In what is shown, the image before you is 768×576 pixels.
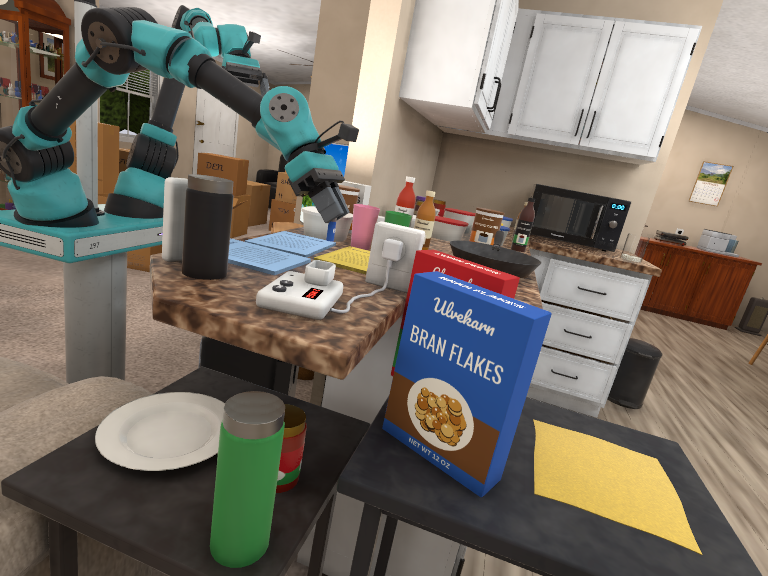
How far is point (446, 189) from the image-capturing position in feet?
9.586

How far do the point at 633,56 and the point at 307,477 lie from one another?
2.529 meters

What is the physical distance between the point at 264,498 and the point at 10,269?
3400 mm

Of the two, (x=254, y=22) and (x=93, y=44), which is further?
(x=254, y=22)

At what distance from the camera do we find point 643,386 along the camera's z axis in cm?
257.0

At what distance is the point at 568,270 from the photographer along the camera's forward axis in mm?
2230

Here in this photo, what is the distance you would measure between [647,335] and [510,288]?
4.245 meters

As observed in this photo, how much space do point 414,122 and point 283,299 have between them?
167.6 centimetres

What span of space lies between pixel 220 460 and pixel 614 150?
2.485 meters

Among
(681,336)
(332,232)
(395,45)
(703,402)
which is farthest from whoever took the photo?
(681,336)

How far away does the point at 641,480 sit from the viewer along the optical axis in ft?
2.319

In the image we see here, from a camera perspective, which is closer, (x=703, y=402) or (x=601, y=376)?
(x=601, y=376)

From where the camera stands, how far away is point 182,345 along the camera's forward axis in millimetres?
2352

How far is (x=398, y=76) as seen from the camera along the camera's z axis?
1.686 meters

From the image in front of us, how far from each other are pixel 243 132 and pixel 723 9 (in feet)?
21.639

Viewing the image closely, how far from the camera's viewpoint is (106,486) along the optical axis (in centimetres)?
62.8

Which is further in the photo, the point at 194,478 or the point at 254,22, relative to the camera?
the point at 254,22

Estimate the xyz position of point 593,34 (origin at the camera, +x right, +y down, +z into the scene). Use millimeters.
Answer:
(1082, -1309, 2229)

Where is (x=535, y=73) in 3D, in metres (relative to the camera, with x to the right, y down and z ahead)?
(0.822, -1.164, 2.342)

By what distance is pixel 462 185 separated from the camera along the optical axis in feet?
9.470

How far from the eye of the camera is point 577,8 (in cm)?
249.1

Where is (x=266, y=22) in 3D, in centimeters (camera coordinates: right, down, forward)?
(-133.1, -300.7, 488.9)

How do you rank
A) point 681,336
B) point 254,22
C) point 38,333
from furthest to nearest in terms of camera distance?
point 254,22 → point 681,336 → point 38,333
